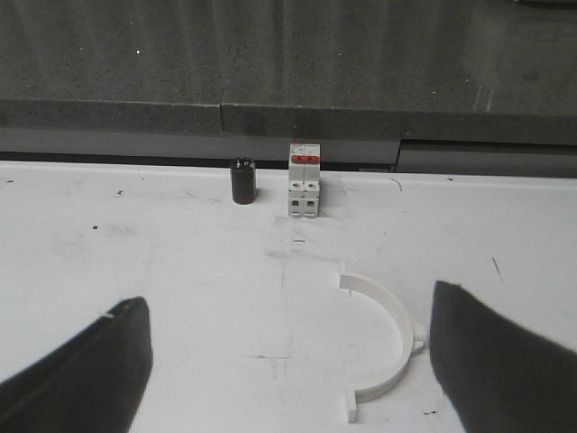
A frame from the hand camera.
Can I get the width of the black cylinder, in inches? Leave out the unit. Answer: 1
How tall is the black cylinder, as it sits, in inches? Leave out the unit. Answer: 2
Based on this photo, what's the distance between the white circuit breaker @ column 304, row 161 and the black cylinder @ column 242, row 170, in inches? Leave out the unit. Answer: 3
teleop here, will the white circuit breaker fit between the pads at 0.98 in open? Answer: nope
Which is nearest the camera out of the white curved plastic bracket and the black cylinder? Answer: white curved plastic bracket
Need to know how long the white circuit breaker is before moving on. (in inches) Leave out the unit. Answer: 3
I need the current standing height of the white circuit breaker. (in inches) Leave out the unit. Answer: 3
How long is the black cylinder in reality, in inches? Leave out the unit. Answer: 2
